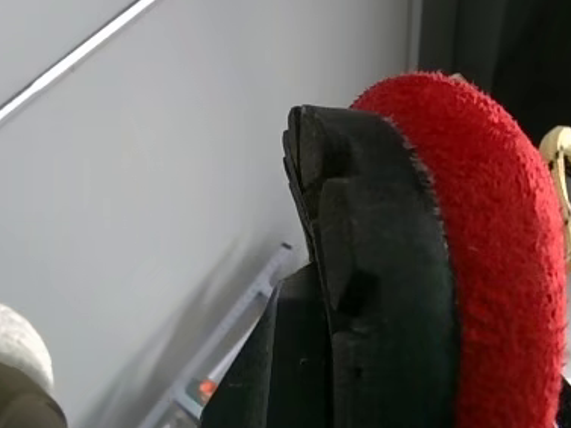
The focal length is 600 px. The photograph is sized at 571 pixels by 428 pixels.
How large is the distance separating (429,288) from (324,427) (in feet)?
0.06

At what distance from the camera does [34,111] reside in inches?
40.68

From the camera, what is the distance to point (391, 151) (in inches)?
2.58

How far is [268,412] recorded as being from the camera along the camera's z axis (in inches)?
2.43

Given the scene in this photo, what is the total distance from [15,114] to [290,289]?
104.7 centimetres

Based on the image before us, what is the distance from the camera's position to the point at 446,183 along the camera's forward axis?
0.06 metres

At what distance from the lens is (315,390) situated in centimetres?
6.4

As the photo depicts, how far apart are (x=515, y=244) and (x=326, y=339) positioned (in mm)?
24

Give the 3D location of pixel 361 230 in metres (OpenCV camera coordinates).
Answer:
(0.008, 0.002, 0.060)

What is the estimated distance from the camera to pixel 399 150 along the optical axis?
66mm

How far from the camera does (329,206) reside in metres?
0.07

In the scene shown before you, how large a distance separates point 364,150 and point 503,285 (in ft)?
0.07

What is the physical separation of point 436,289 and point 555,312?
0.038 ft

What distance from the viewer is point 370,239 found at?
0.06 m

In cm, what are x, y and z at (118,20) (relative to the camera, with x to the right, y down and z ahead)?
(-29.2, -34.2, 108.0)

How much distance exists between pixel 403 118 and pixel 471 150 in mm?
11

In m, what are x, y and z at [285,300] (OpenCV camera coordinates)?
(0.000, 0.011, 0.075)

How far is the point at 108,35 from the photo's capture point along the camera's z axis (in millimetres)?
1071
